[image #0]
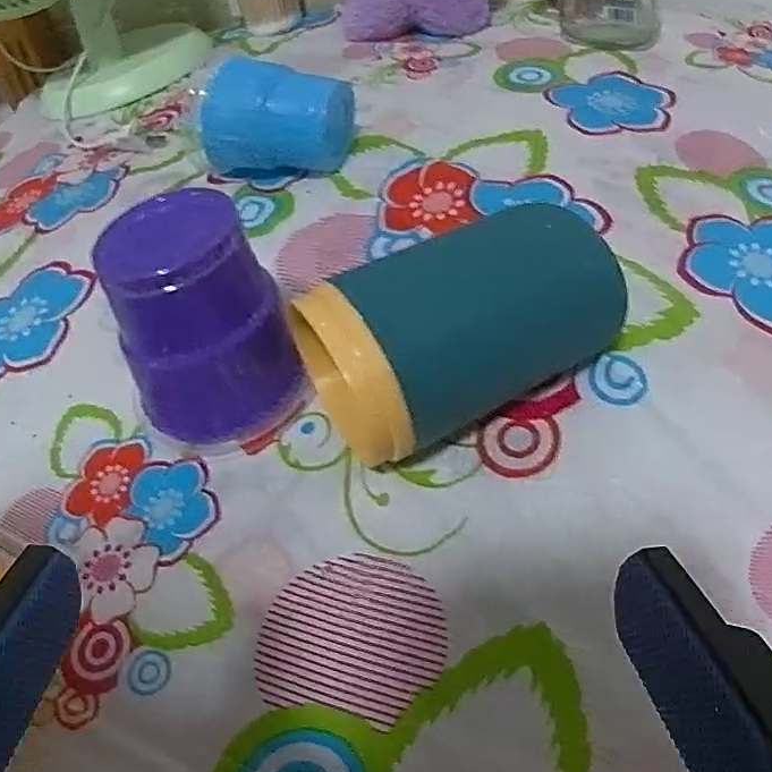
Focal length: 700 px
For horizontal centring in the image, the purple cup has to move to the right.
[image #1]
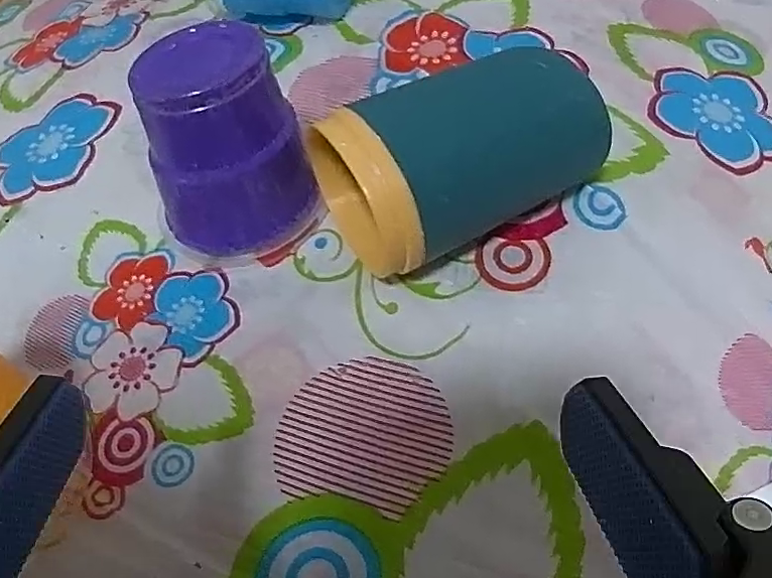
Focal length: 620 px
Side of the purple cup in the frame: left.
